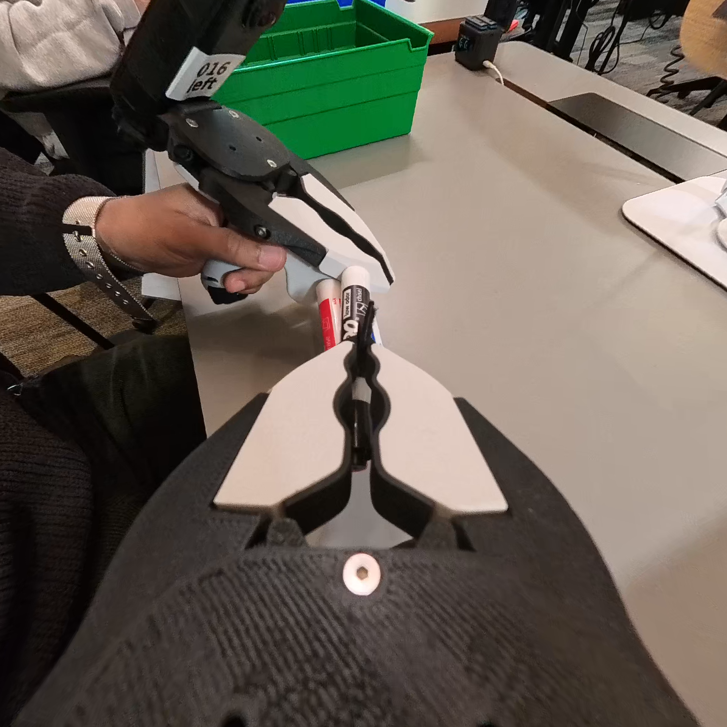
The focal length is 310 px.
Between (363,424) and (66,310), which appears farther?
(66,310)

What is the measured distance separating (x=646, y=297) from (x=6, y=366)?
0.655 m

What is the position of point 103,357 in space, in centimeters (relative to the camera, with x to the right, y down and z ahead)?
(-29.1, -0.7, 34.2)

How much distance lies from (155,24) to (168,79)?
1.8cm

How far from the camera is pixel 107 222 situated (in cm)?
20.1

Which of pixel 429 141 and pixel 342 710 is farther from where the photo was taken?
pixel 429 141

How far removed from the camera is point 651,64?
2.385 m

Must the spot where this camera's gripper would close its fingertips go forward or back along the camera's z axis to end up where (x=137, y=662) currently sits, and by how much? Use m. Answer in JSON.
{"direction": "back", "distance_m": 0.105}

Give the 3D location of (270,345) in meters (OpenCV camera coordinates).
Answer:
(-0.079, -0.016, 0.260)

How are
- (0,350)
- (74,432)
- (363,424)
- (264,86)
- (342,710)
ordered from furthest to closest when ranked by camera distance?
(0,350), (264,86), (74,432), (363,424), (342,710)

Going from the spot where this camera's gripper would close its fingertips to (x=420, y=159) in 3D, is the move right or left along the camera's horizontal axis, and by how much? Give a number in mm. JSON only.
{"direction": "right", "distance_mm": 77}

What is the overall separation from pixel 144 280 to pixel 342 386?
0.981 m

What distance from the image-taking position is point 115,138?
65.7 cm

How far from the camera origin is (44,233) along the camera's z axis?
0.658ft

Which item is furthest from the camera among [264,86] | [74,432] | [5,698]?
[264,86]

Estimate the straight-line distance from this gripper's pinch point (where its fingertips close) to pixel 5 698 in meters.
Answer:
0.267

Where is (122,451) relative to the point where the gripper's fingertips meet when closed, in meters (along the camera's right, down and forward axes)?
(-0.225, 0.089, 0.139)

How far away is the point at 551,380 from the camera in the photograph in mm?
239

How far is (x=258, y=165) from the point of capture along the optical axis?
175mm

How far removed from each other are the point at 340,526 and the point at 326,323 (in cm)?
12.5

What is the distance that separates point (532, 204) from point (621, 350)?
20.4cm

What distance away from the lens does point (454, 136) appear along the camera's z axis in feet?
1.447

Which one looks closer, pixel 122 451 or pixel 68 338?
pixel 122 451

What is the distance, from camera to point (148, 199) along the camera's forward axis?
0.646ft

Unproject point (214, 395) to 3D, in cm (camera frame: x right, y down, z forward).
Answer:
(-11.5, 2.4, 23.5)

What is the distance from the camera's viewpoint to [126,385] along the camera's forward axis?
0.317 metres
